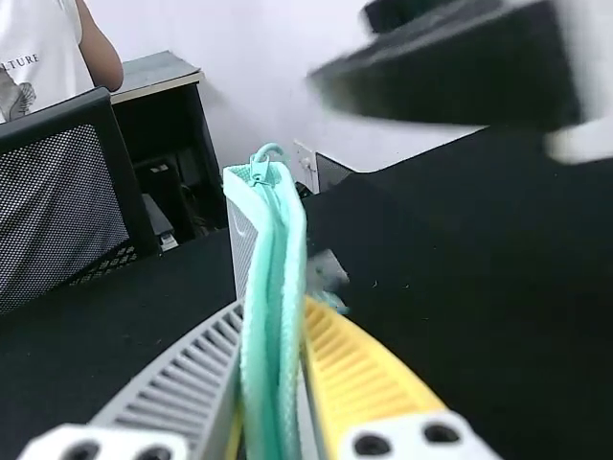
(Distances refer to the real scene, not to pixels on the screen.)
how far is it the spot at pixel x=237, y=24 to the spot at pixel x=73, y=146 Approximately 107.7 centimetres
From the camera, how far is the spot at pixel x=33, y=323? Approximately 48.8 centimetres
How far would I have to move to get from the spot at pixel x=544, y=336 to the spot at pixel x=78, y=420 in a straight line? Approximately 38.1 centimetres
Answer this for the image: the spot at pixel x=556, y=201 closer to the camera than the spot at pixel x=544, y=336? (Y/N) N
distance from the spot at pixel x=263, y=433 to the spot at pixel x=33, y=323? Approximately 49.5 centimetres
